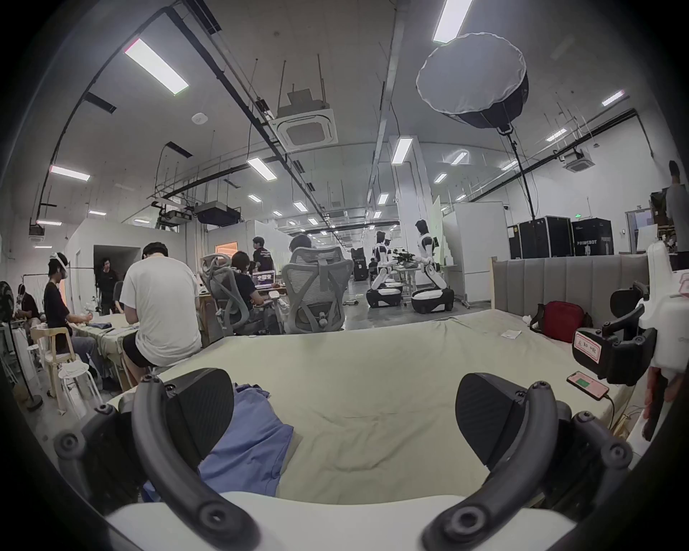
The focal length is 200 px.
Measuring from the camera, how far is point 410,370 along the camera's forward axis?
0.687 metres

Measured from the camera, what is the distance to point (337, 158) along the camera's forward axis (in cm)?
653.6

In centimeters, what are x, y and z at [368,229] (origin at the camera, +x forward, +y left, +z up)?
(782.4, -89.6, 181.6)

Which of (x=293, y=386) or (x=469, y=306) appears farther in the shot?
(x=469, y=306)

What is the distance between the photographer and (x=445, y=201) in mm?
6889

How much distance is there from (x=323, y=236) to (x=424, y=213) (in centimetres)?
405.1

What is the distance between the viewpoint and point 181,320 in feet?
2.994

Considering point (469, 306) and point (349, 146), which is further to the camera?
point (349, 146)

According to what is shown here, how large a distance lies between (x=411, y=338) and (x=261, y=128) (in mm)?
3943

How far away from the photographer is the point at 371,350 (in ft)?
3.033

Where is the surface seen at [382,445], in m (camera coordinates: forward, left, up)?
(0.349, -0.082, -0.378)

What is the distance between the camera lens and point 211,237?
6.737 metres

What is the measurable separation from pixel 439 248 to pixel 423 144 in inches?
195.34

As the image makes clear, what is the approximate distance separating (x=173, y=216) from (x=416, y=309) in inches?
311.87

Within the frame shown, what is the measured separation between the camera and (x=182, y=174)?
5293 mm

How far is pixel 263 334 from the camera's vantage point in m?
1.813

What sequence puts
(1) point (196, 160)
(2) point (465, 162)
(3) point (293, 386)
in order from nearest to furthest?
(3) point (293, 386) → (1) point (196, 160) → (2) point (465, 162)

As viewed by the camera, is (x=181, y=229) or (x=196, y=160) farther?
(x=181, y=229)

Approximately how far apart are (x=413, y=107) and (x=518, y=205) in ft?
16.022

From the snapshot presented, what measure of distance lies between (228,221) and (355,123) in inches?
213.20

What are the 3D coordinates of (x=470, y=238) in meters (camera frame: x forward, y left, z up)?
(2.965, -2.085, 0.637)

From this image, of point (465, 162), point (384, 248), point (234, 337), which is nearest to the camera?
point (234, 337)

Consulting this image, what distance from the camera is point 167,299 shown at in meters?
0.855
